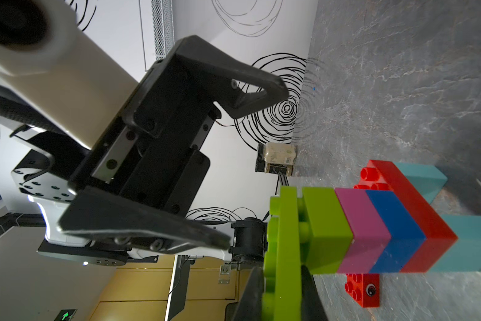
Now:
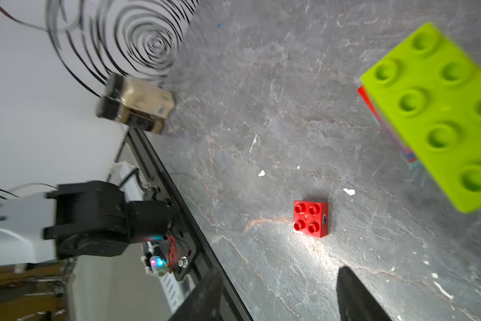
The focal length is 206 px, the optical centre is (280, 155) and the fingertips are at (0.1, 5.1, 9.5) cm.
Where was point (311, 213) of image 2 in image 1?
[354, 280]
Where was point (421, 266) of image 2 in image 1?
out of view
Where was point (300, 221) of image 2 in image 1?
[348, 284]
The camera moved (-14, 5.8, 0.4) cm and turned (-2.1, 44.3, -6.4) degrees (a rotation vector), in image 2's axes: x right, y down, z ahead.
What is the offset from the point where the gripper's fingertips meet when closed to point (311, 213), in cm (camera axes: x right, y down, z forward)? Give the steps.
In image 1: (354, 280)
Lens distortion: small
With the camera's turn undone = (354, 280) rotated by (2.1, -44.3, 6.4) degrees = (171, 275)
Parallax in x = 171 - 311 = -140 px
Pixels from centre = 171 - 280 = -109 px
Depth = (focal length × move right - pixels from centre × move ahead) / parallax = (206 × (-14) - (-109) × 0.4) / (-140) = (-2884 - (-43.6)) / (-140) = -2840.4 / (-140) = 20.3 cm
Right of the camera ≈ 3.1 cm
Down from the camera ≈ 5.3 cm
Offset = (right, down, depth) - fingertips = (3.1, 5.3, 20.3) - (0.1, 5.1, 9.5) = (3.0, 0.2, 10.8) cm
Is that point where the fingertips would close? no
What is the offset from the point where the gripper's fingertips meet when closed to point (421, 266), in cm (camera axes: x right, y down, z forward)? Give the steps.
In image 1: out of view, so can't triangulate
Estimated depth ≈ 16.9 cm
Right of the camera ≈ 11.6 cm
Down from the camera ≈ 8.5 cm
Offset = (right, down, depth) - fingertips = (11.6, 8.5, 16.9) - (0.1, 5.1, 9.5) = (11.5, 3.4, 7.4) cm
Is that point where the fingertips would close? no
